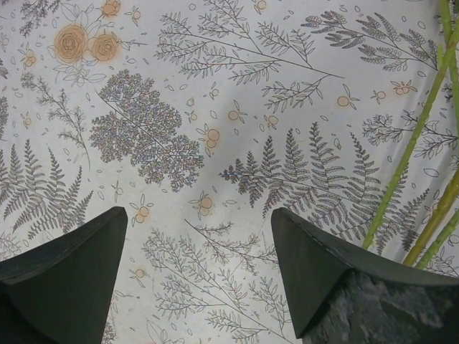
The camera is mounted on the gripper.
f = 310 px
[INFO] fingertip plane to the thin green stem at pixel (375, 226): 40 mm
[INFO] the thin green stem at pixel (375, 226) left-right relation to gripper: Right
